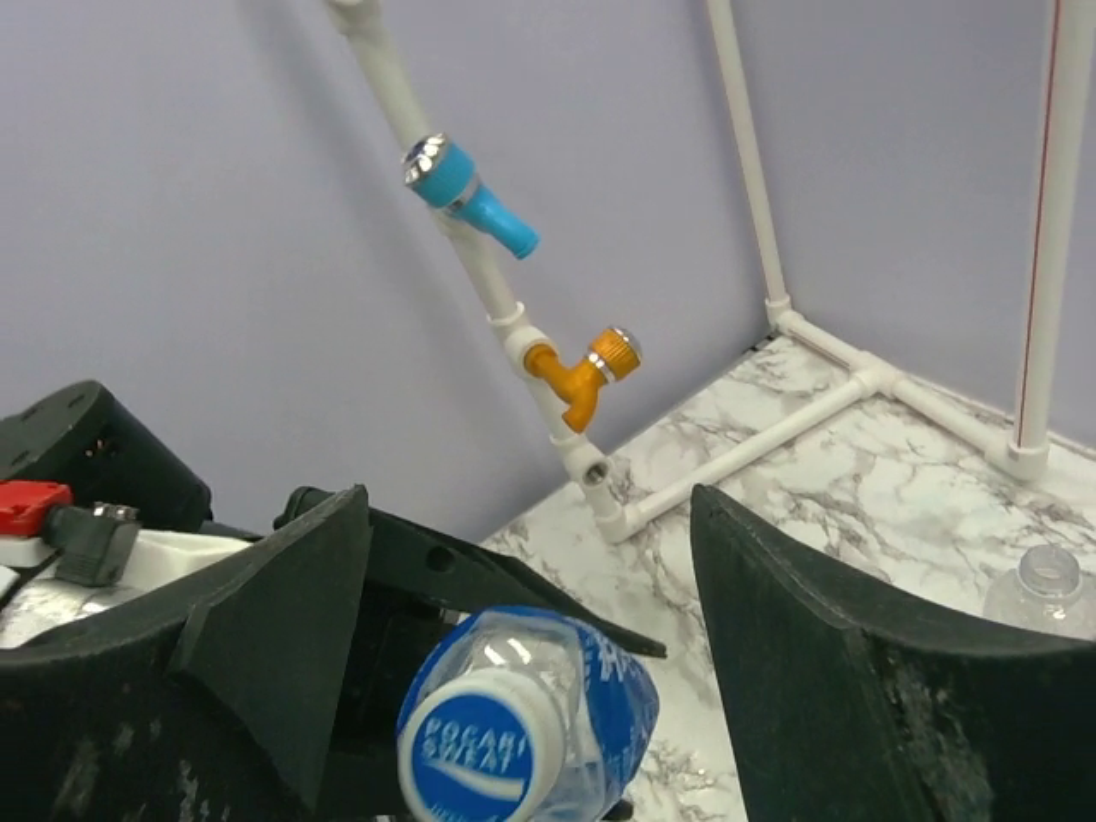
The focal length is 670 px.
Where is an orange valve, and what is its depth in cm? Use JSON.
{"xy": [613, 355], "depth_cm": 50.6}
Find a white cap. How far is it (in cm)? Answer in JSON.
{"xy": [485, 740], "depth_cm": 12.4}
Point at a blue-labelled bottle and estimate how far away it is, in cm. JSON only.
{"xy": [526, 718], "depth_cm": 12.5}
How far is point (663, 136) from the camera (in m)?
0.76
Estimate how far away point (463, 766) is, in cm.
12.4
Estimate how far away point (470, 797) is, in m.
0.12
